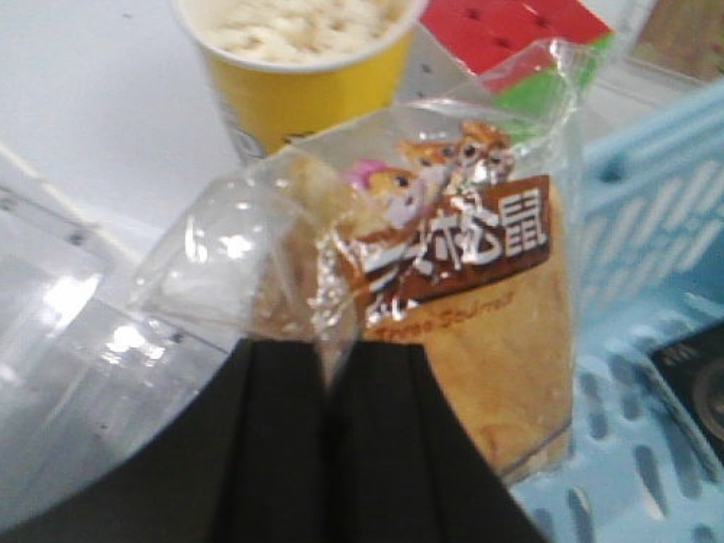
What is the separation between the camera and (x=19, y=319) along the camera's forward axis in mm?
437

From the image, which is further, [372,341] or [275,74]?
[275,74]

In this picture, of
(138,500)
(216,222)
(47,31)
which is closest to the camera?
(138,500)

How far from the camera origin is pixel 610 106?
1.643 feet

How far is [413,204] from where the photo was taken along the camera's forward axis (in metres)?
0.133

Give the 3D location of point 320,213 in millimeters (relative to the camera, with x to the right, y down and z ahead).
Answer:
(-8, -11, 132)

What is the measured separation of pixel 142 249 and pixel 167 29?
0.639 ft

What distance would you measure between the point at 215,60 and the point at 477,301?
0.702 ft

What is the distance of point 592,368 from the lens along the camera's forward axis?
41.5 cm

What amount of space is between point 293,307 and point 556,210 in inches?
2.41

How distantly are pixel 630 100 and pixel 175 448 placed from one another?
490 mm

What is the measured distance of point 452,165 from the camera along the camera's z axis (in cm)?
13.9

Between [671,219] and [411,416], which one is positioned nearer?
[411,416]

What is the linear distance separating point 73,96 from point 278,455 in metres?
0.498

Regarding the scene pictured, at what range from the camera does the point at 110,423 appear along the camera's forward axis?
1.342ft

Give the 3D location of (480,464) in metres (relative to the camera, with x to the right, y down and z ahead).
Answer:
(0.014, 0.023, 0.088)

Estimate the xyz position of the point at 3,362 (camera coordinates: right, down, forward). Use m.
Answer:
(-0.216, 0.055, 0.425)

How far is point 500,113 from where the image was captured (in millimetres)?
152

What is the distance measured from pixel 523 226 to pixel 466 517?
0.078 m

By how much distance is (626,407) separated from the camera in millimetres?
405

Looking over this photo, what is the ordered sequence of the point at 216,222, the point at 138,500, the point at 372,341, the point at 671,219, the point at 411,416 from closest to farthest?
the point at 138,500, the point at 411,416, the point at 372,341, the point at 216,222, the point at 671,219

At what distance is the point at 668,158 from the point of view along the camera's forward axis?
27.8 centimetres

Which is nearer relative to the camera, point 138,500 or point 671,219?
point 138,500
